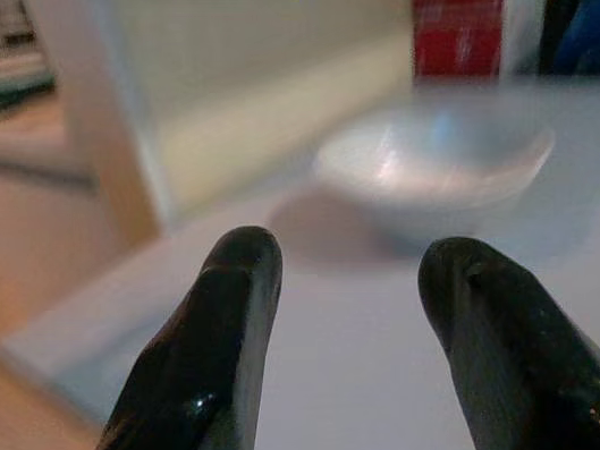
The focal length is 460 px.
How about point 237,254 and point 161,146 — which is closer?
point 237,254

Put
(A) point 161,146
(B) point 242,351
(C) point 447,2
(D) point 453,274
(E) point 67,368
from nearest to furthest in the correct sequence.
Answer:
(B) point 242,351, (D) point 453,274, (E) point 67,368, (A) point 161,146, (C) point 447,2

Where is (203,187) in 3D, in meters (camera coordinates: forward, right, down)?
(0.471, -0.098, -0.038)

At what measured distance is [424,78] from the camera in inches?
32.91

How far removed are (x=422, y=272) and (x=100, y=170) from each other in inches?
16.63

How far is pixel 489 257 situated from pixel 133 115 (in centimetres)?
37.6

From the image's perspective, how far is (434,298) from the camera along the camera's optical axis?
0.093m

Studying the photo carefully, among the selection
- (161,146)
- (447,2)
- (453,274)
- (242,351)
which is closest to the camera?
(242,351)

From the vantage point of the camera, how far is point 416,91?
2.666 feet

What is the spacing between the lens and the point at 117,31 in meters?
0.365

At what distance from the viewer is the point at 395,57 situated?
0.790m

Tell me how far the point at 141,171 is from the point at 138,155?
1.5 centimetres

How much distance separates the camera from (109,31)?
361 millimetres

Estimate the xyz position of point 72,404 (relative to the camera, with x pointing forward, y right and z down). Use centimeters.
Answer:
(27.1, -13.1, 10.3)

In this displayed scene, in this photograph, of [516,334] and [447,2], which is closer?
[516,334]

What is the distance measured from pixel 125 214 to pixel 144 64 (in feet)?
0.502

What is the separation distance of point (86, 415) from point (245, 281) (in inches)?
9.43

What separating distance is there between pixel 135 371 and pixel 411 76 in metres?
0.850

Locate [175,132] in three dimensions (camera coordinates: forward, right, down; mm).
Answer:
(433, -117, -87)

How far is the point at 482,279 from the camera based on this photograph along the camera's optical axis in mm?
76

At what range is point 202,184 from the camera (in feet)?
1.538

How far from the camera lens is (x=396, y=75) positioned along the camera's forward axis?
79.9 centimetres

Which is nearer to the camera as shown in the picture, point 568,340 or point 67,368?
point 568,340
